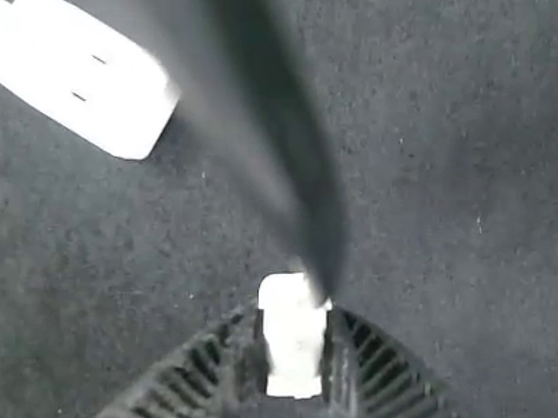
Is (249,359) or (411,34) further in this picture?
(411,34)

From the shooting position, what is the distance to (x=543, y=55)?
191 millimetres

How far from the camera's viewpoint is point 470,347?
201mm

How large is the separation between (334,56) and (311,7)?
0.016m

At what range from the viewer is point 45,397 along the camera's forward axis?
21.7 centimetres

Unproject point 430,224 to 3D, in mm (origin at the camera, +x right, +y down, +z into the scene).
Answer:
(48, 5, 199)

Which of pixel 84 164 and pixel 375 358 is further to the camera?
pixel 84 164

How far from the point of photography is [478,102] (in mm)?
194

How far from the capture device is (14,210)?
0.212 meters

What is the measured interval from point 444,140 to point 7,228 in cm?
14.2

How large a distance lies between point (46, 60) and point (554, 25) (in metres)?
0.149

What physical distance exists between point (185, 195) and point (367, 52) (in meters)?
0.072

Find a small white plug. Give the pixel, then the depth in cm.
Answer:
(292, 329), 12.2 cm

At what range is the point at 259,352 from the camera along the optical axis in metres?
0.121

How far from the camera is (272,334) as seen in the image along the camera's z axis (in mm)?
123

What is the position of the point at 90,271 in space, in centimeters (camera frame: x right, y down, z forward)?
(-6.1, 2.1, 21.1)

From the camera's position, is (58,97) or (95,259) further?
(95,259)

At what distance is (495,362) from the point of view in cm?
20.0
